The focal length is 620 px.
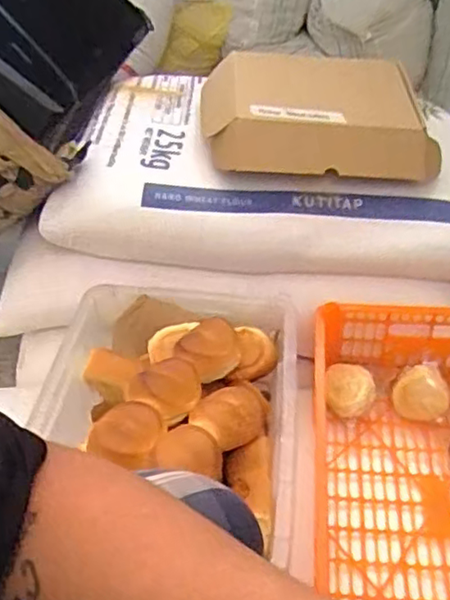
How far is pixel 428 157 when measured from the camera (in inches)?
32.93

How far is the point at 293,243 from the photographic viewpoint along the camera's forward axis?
85.9 centimetres

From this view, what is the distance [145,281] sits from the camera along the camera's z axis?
0.894m

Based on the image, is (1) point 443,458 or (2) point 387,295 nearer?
(1) point 443,458

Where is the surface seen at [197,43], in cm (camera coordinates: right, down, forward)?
(-6.2, -62.0, 156.4)

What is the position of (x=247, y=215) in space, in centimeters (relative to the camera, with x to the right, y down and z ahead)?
(3.3, -11.4, 85.4)

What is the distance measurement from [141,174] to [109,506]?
0.675 metres

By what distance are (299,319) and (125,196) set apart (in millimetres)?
286

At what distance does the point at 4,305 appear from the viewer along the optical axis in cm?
92.6

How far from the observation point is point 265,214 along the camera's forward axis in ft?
2.793

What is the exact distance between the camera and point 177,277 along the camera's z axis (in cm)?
89.6

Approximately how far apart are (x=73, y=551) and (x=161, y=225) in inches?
24.97

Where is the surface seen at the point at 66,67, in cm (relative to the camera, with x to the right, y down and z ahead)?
(-28.7, -42.3, 119.2)

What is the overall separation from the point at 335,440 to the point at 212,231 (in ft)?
1.087

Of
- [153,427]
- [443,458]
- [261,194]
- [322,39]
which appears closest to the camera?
[153,427]

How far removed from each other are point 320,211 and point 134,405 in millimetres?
391

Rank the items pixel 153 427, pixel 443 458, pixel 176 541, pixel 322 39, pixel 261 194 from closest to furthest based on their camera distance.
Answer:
pixel 176 541 → pixel 153 427 → pixel 443 458 → pixel 261 194 → pixel 322 39

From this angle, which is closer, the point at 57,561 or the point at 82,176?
the point at 57,561

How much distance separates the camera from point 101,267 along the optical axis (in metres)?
0.919

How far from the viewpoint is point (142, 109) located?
970 mm

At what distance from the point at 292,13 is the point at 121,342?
1.053 m

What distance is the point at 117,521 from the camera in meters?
0.258

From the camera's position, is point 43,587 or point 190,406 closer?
point 43,587
